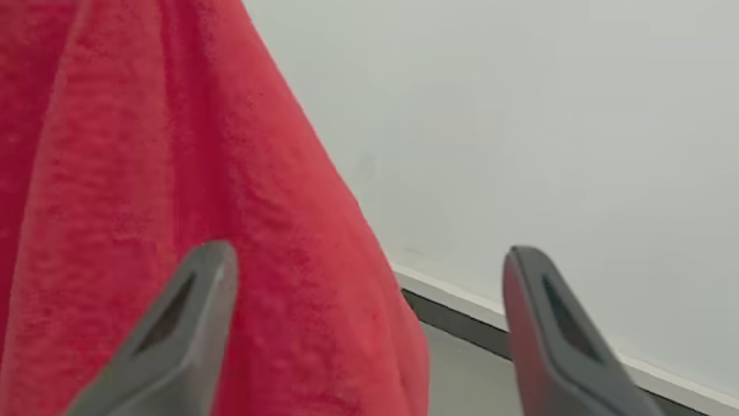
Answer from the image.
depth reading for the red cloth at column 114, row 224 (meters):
0.15
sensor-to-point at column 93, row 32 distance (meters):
0.14
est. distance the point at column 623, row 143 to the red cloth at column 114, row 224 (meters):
0.61
